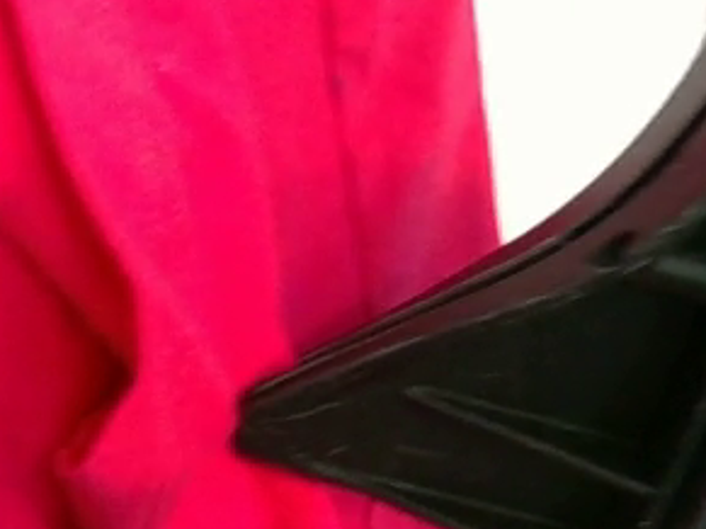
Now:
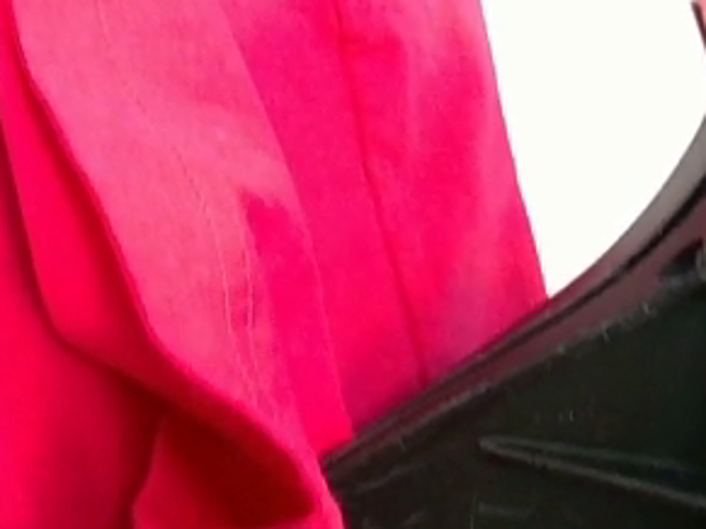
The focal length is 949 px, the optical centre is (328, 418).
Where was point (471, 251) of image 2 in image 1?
[428, 167]
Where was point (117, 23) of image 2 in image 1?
out of view
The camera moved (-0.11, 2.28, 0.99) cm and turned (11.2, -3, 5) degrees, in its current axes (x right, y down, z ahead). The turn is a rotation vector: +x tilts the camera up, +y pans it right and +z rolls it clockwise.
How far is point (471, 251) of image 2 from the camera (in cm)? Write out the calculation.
Same point in image 1: (428, 167)
Lens distortion: small
Without the rotation = (428, 167) rotated by (-11.2, 3, -5) degrees = (461, 347)
Parallax in y = 347 − 251 = 96 px
Pixels from centre = 347 − 418 = -71 px
Depth = (focal length × move down − pixels from centre × move ahead) / parallax = (949 × 2.28 − (-71) × 0.99) / 96 = (2163.72 − (-70.29)) / 96 = 2234.01 / 96 = 23.3 cm
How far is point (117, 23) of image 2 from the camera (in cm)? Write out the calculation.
Same point in image 1: out of view, so can't triangulate
Depth ≈ 15.6 cm
